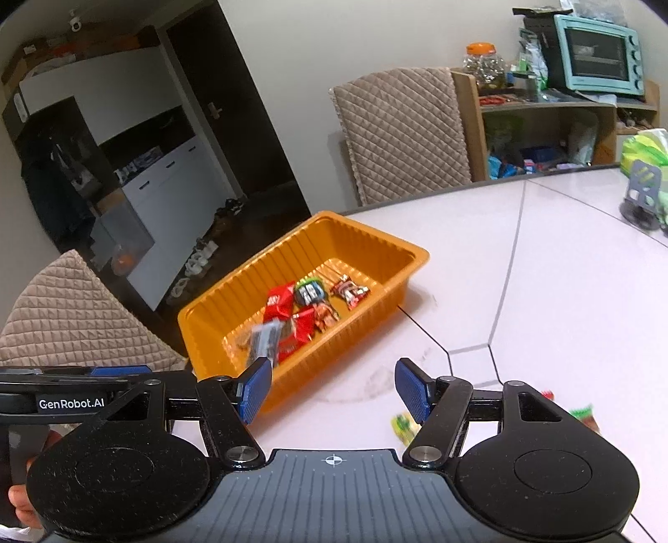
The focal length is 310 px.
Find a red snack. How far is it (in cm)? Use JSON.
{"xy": [282, 296], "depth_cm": 41.3}
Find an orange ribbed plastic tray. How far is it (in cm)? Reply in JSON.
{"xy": [330, 246], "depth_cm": 47.6}
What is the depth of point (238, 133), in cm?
267.7
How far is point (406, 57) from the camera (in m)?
0.957
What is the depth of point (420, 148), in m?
1.007
